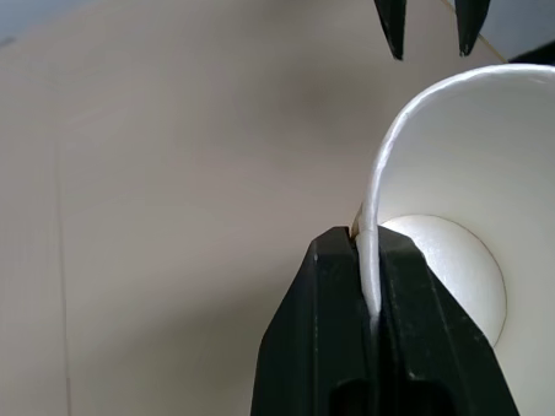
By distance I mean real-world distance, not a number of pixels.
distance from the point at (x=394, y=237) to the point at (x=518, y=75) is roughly 3.6 centimeters
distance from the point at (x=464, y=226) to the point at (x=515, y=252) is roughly 1.6 centimeters
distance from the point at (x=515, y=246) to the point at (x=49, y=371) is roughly 33.9 centimeters
